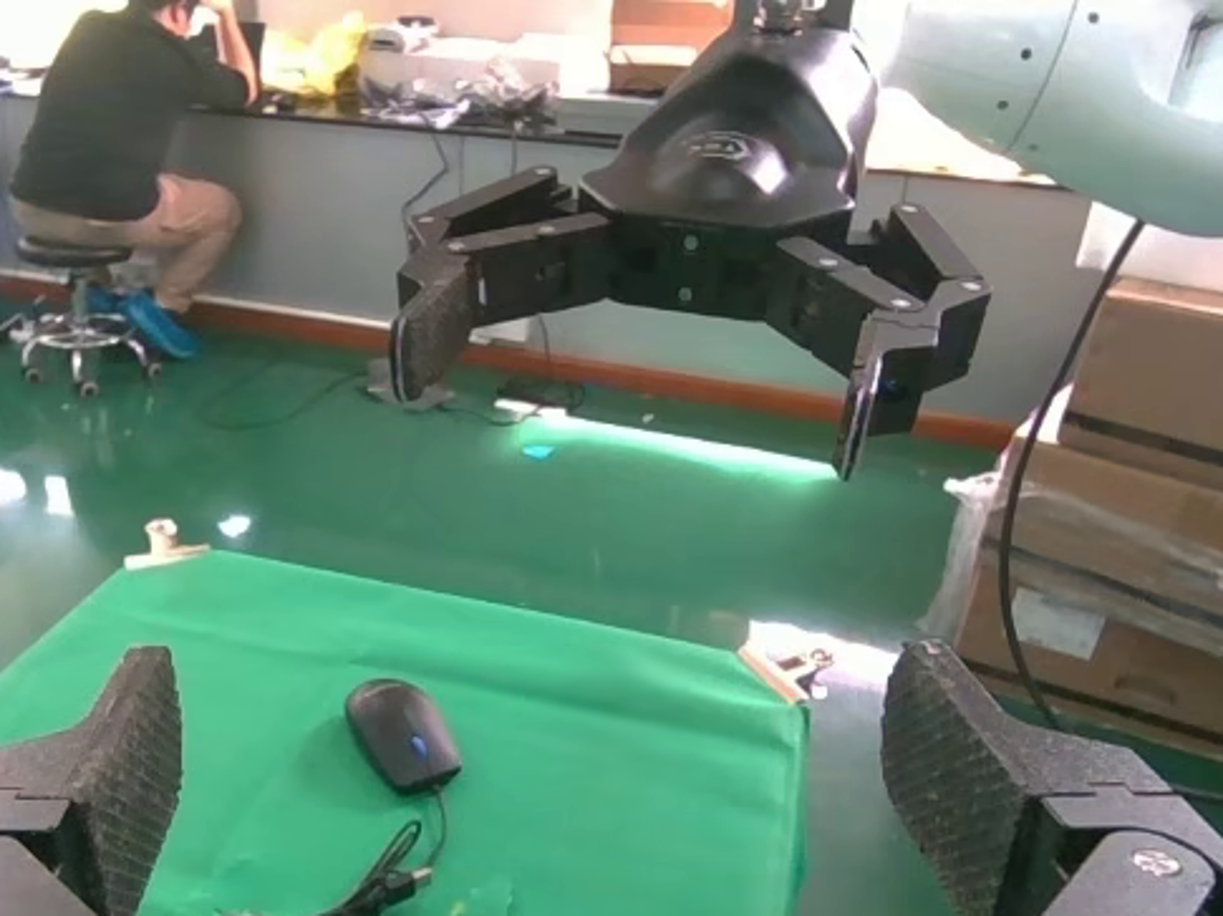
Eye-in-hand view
Is the width of the black mouse at pixel column 399, row 730 too great for fingers that open to 10 cm?

no

Centring the black mouse at pixel column 399, row 730 horizontally in the frame: does it need to travel right or left?

right

